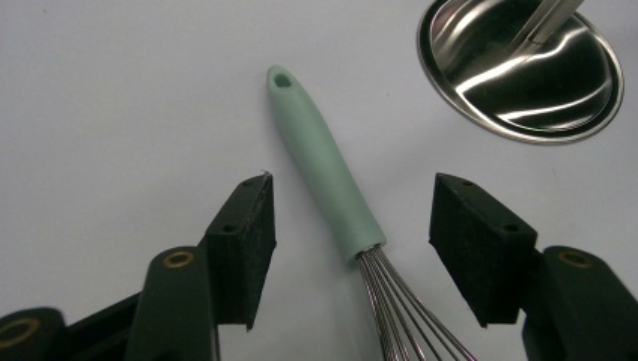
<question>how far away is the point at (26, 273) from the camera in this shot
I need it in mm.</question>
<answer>~161 mm</answer>
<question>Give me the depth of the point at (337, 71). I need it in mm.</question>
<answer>~222 mm</answer>
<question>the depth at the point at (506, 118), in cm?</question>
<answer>~21.1 cm</answer>
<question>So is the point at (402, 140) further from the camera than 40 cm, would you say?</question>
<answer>No</answer>
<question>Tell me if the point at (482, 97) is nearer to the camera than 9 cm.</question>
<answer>No</answer>
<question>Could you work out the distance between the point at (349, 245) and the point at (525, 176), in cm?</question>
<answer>~12.5 cm</answer>
